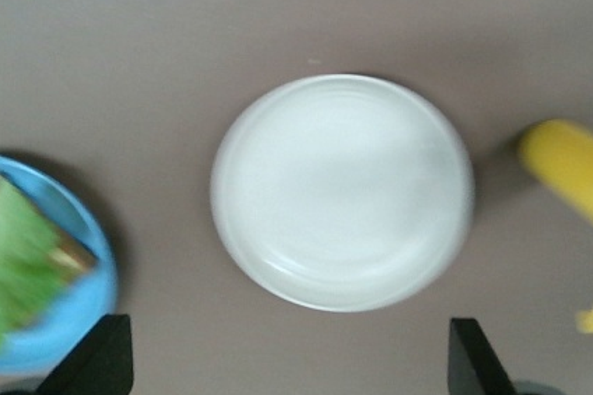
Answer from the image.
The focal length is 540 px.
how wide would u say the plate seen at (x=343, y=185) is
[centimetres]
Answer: About 21.2 cm.
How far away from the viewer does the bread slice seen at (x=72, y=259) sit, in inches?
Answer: Looks like 17.3 in.
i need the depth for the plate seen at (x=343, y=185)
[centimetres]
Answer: It's 43.9 cm away.
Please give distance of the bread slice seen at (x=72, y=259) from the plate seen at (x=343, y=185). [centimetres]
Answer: I get 23.0 cm.
